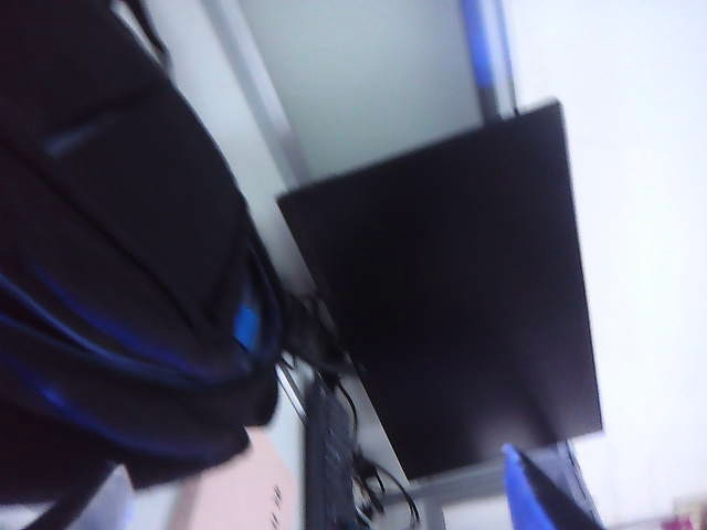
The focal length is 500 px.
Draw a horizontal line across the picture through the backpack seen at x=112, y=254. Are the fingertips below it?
yes
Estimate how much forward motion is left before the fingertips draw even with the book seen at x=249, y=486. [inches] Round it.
9 inches
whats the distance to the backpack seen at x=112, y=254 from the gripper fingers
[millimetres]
137 millimetres
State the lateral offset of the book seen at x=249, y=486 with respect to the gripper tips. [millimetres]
left: 94 millimetres
